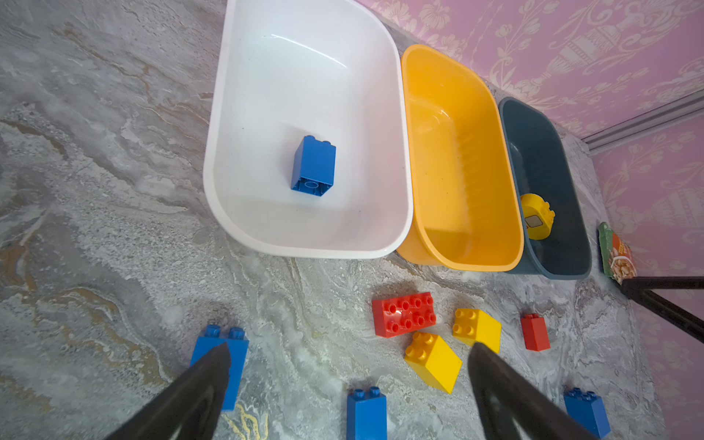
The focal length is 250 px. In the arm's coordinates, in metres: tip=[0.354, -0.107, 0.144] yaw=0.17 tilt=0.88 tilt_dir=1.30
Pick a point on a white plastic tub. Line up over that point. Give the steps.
White plastic tub: pixel (309, 68)
Spot straight below the gripper: (273, 326)
Error right in the picture ~ 0.017 m
Error up in the picture ~ 0.256 m
Picture right, in the arm's axes = (cos(yaw), sin(yaw)) = (cos(0.17), sin(0.17)) = (0.986, 0.169)
Picture up, in the arm's axes = (-sin(yaw), cos(yaw)) = (-0.169, 0.986)
Move = error right * picture right + error up * picture up = 0.017 * (0.986, 0.169) + 0.256 * (-0.169, 0.986) = (-0.027, 0.255) m
Goal = tip + move = (0.354, -0.107) + (-0.027, 0.255) = (0.327, 0.148) m
Distance to move = sqrt((-0.027)**2 + 0.255**2) = 0.256 m
Lined up to begin with (within 0.02 m)? 0.256 >= 0.02, so no
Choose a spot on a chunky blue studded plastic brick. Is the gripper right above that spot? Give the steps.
Chunky blue studded plastic brick: pixel (314, 161)
Spot straight below the gripper: (273, 326)
Error right in the picture ~ 0.016 m
Error up in the picture ~ 0.131 m
Picture right, in the arm's axes = (cos(yaw), sin(yaw)) = (cos(0.17), sin(0.17)) = (0.986, 0.169)
Picture up, in the arm's axes = (-sin(yaw), cos(yaw)) = (-0.169, 0.986)
Move = error right * picture right + error up * picture up = 0.016 * (0.986, 0.169) + 0.131 * (-0.169, 0.986) = (-0.006, 0.132) m
Goal = tip + move = (0.354, -0.107) + (-0.006, 0.132) = (0.348, 0.025) m
Distance to move = sqrt((-0.006)**2 + 0.132**2) = 0.132 m
Lined up (within 0.02 m)? 0.132 >= 0.02, so no
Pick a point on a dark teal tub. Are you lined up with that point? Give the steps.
Dark teal tub: pixel (556, 257)
Spot straight below the gripper: (273, 326)
Error right in the picture ~ 0.419 m
Error up in the picture ~ 0.075 m
Picture right, in the arm's axes = (cos(yaw), sin(yaw)) = (cos(0.17), sin(0.17)) = (0.986, 0.169)
Picture up, in the arm's axes = (-sin(yaw), cos(yaw)) = (-0.169, 0.986)
Move = error right * picture right + error up * picture up = 0.419 * (0.986, 0.169) + 0.075 * (-0.169, 0.986) = (0.400, 0.145) m
Goal = tip + move = (0.354, -0.107) + (0.400, 0.145) = (0.754, 0.038) m
Distance to move = sqrt(0.400**2 + 0.145**2) = 0.425 m
Lined up (within 0.02 m)? 0.425 >= 0.02, so no
